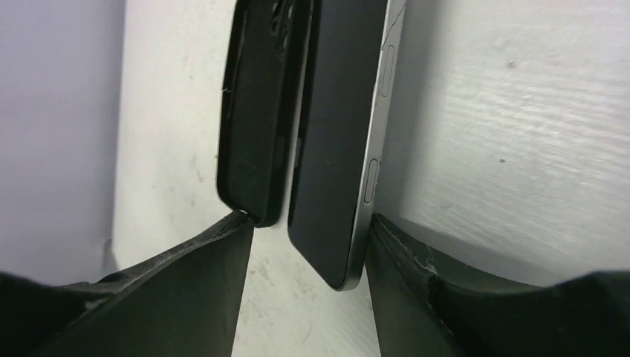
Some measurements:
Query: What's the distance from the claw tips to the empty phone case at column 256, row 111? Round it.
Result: 10 cm
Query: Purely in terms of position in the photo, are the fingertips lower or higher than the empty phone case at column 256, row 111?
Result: lower
